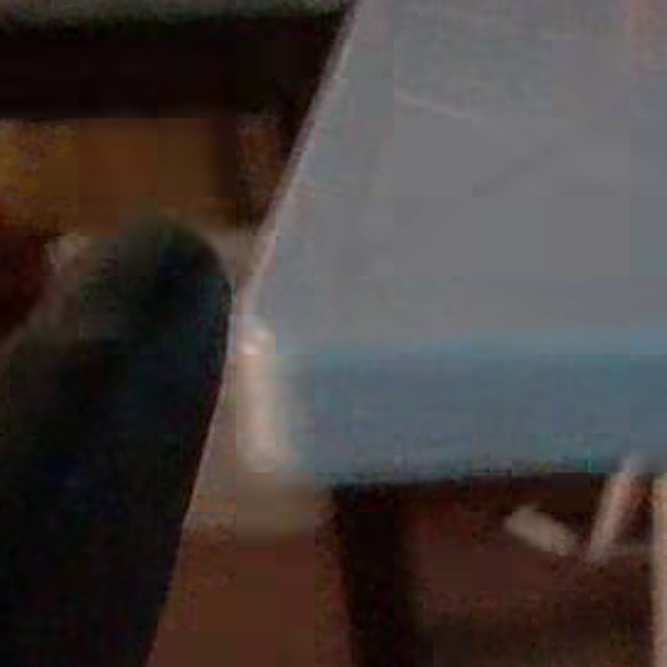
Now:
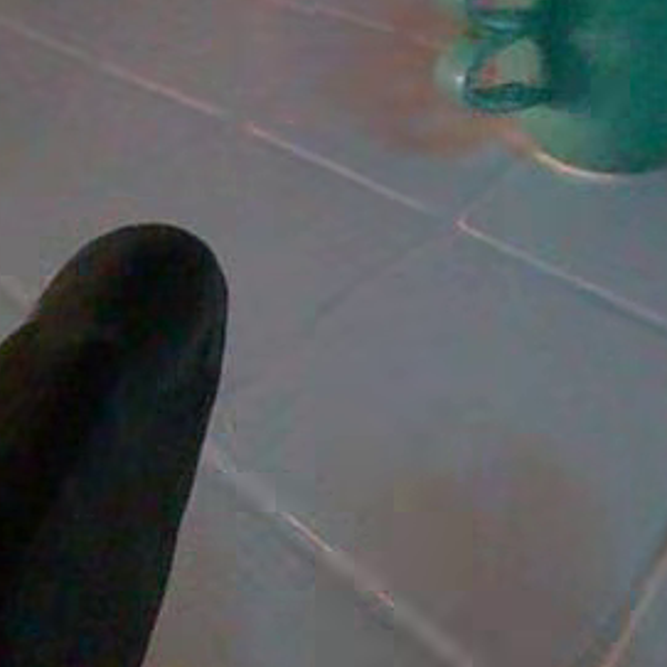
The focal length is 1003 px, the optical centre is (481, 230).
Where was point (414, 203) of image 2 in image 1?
out of view
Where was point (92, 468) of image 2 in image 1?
on the gripper
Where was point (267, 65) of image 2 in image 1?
out of view
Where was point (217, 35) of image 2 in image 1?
out of view
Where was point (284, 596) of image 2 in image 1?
out of view
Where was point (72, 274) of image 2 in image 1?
on the gripper
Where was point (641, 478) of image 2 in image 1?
out of view
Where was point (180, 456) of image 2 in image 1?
on the gripper
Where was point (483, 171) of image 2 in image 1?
out of view
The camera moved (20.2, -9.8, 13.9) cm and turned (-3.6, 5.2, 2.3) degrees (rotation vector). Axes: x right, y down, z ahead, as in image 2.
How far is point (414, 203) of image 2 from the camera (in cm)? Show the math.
In image 1: out of view, so can't triangulate
Depth ≈ 30.9 cm
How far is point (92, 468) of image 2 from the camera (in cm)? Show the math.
In image 1: it moves with the camera, so can't triangulate
Depth ≈ 6.9 cm
